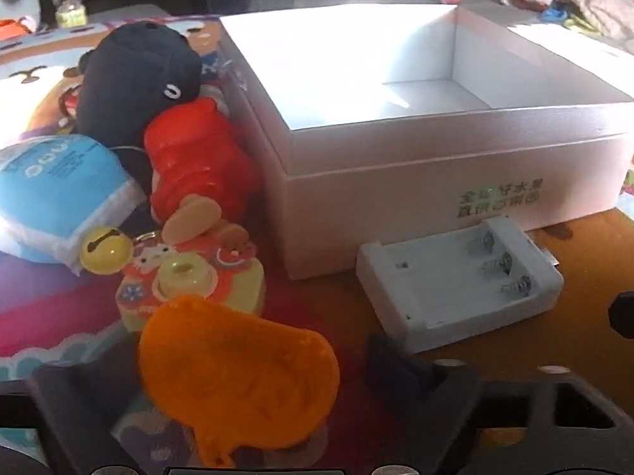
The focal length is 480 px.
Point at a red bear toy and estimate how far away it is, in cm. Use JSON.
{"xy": [190, 142], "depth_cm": 21.3}
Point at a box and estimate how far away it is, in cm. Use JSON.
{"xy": [385, 124], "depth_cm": 16.3}
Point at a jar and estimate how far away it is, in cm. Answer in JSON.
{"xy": [70, 9], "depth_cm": 107.1}
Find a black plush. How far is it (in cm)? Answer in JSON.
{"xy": [144, 70], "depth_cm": 24.9}
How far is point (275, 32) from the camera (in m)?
0.312
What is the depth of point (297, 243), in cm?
18.5
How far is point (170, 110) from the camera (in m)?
0.231
